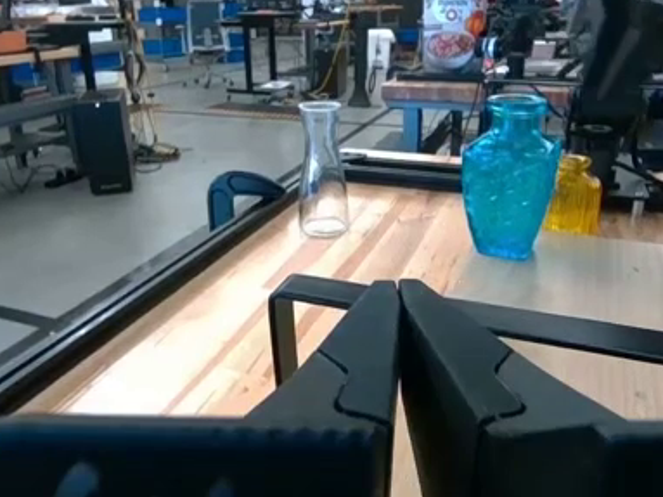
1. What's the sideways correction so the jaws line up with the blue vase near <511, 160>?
right 11.1 centimeters
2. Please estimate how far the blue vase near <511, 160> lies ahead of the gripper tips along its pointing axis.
32.2 centimeters
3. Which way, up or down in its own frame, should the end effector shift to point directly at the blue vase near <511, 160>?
down
